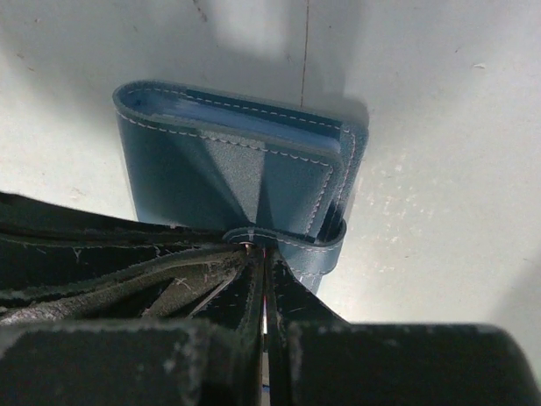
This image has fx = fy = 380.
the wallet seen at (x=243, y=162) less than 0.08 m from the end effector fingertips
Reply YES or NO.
YES

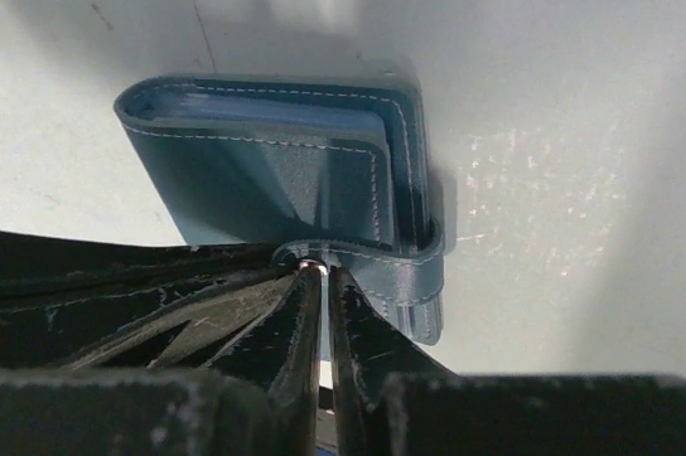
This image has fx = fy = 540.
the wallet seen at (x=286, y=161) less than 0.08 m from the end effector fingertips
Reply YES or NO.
YES

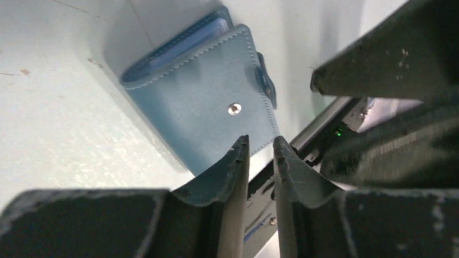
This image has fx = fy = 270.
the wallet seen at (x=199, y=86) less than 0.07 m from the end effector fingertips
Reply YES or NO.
YES

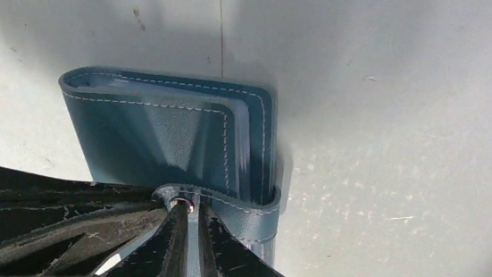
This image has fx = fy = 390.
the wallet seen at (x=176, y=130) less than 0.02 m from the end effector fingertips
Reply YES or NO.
NO

